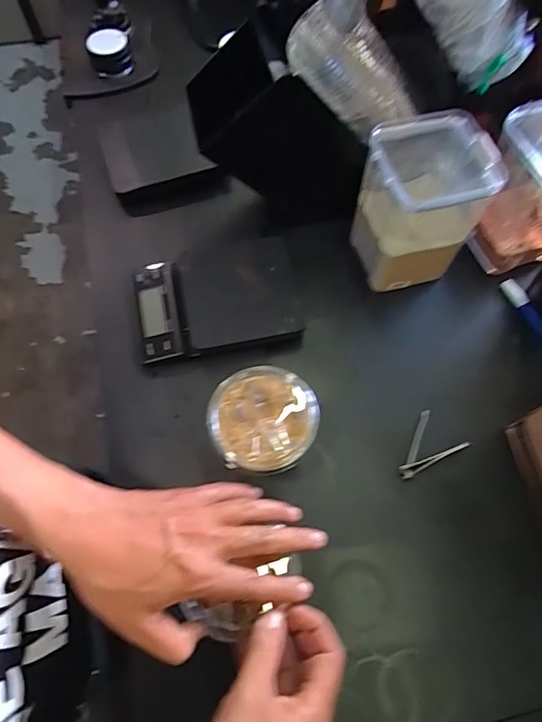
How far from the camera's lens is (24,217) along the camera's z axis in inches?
72.58

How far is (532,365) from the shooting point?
22.33 inches

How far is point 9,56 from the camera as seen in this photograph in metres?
2.202

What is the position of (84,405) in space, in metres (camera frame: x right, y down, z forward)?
(-0.581, 0.139, 1.521)

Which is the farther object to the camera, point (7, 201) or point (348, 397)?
point (7, 201)

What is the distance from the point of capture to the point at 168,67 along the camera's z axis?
769mm

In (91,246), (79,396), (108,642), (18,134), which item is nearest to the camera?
(108,642)

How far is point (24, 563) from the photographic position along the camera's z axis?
34.9 centimetres

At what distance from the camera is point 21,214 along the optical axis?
72.73 inches

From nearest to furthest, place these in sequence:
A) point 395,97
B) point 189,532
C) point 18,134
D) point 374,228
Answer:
point 189,532 → point 395,97 → point 374,228 → point 18,134

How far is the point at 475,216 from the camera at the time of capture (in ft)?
1.740

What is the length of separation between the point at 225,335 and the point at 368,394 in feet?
0.574

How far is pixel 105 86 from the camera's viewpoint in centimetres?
75.4

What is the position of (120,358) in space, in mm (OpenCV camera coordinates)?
(-477, -7, 1547)

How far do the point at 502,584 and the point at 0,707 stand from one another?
421mm

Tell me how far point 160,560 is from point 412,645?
260 mm

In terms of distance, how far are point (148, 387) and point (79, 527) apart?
121.1cm

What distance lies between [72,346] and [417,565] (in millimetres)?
1403

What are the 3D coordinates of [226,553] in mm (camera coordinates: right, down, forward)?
(-33, 142, 361)

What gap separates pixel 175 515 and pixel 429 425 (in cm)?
30.3

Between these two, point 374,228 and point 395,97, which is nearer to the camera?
point 395,97

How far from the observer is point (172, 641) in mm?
340

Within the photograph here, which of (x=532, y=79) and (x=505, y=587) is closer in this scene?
(x=505, y=587)
